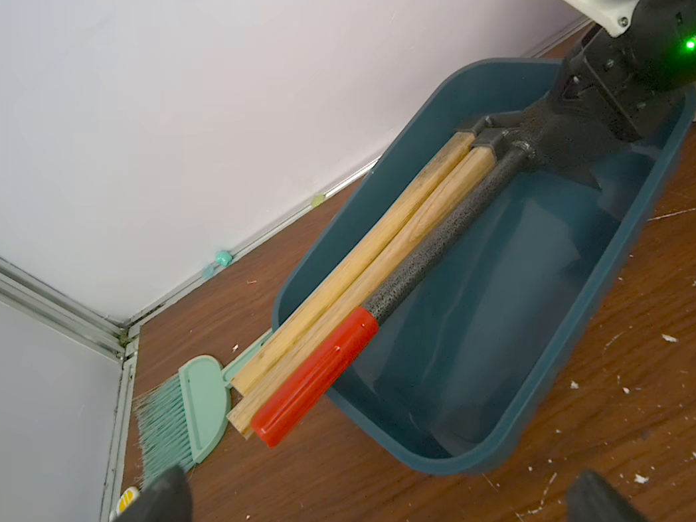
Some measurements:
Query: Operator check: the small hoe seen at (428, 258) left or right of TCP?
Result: right
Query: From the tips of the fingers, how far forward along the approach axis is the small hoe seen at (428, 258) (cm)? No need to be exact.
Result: 25
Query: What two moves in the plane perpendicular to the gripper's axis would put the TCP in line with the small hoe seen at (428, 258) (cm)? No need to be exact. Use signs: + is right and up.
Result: 5, -10
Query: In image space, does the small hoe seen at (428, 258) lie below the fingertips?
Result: no
